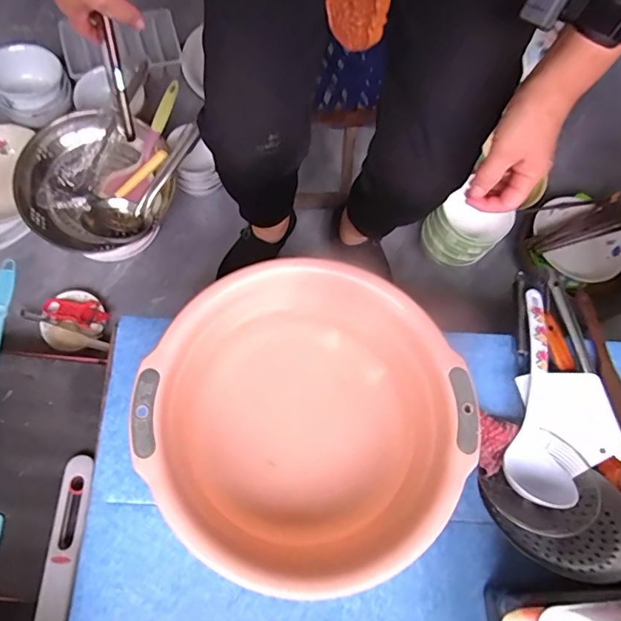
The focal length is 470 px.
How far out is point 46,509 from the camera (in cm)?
66.2

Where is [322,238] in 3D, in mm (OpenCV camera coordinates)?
(22, -149, 991)

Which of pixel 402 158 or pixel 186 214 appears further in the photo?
pixel 186 214

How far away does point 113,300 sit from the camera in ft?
2.95

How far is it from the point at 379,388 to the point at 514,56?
39.4 cm

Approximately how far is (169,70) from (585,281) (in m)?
1.01

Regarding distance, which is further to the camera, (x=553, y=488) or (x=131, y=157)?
(x=131, y=157)

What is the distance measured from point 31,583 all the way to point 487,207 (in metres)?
0.77

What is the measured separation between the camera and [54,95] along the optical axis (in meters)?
0.94

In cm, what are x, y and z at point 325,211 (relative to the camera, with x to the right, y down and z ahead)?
(2.8, -20.8, 100.3)

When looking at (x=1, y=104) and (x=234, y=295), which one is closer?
(x=234, y=295)

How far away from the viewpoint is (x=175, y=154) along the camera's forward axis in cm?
86.4

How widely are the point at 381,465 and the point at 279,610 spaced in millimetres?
197

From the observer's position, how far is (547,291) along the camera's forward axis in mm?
670

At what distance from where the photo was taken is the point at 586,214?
1.01 metres

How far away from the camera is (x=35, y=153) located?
0.84 metres

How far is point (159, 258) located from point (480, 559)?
753 mm

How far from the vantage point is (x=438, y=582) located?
0.55 m

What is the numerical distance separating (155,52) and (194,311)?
32.91 inches

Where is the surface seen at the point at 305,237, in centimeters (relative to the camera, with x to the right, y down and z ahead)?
(-1.4, -15.3, 99.4)

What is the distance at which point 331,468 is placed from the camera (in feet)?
1.86

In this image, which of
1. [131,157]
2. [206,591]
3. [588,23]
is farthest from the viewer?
[131,157]

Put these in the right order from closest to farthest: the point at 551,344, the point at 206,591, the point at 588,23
the point at 588,23, the point at 206,591, the point at 551,344
